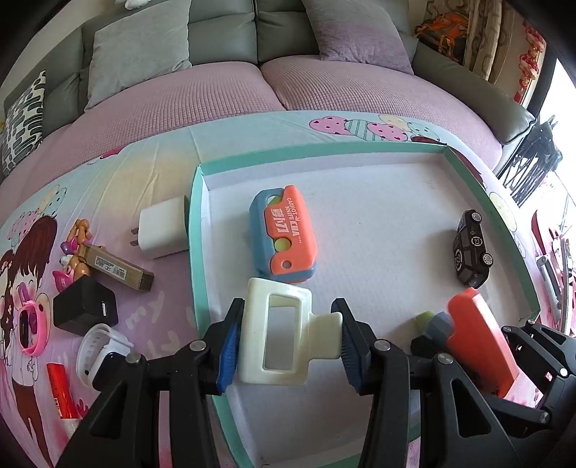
how far away is the gold-brown box at pixel (119,268) from the camera in this shot
about 13 centimeters

how far away is the teal-rimmed white tray at pixel (197,230) from the camera in this shot
about 14 centimeters

how far away is the spot at (189,178) from the camera in this shot
about 20 centimeters

how far away is the black toy car at pixel (472,248) from the camera in this shot
about 13 centimeters

how far away is the spot at (251,79) from the camera in this shot
about 42 centimeters

how far away is the white charger at pixel (162,230) from the camera in this shot
about 15 centimeters

How far does the cream plastic clip at pixel (277,335) lie from the point of view of this shot?
about 13 centimeters

